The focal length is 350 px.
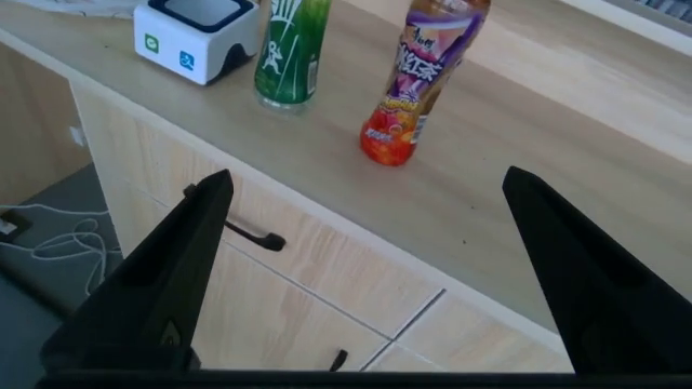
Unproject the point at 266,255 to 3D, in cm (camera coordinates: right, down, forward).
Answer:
(-9.5, 7.4, 42.3)

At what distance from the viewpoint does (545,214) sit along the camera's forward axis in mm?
101

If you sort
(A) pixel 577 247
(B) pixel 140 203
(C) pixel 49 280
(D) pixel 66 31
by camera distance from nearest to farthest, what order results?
(A) pixel 577 247
(D) pixel 66 31
(B) pixel 140 203
(C) pixel 49 280

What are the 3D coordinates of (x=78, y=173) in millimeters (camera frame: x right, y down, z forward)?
(-1048, -80, 1377)

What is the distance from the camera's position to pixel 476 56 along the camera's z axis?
2.144 feet

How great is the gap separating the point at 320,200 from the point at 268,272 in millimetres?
164

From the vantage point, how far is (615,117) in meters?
0.62

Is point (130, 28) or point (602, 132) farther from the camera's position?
point (602, 132)

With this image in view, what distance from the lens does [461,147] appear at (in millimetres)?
454

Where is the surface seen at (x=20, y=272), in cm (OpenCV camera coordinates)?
(-105.2, 25.5, 113.7)

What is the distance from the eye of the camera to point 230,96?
0.40 metres

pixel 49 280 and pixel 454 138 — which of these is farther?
pixel 49 280

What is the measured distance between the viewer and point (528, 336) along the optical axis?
0.32 meters

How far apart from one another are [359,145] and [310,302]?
0.678 ft

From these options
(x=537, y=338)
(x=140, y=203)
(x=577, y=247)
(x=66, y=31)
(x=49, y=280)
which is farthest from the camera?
(x=49, y=280)

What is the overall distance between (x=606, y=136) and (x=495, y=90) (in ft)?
0.64

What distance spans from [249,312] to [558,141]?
55.0 centimetres

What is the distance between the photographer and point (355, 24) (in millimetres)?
614

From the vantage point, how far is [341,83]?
47.8 centimetres

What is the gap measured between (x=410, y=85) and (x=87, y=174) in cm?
151.0

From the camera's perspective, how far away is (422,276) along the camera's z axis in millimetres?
325

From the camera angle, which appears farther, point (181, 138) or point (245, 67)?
point (245, 67)

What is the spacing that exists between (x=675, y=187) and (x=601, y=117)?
0.530 ft
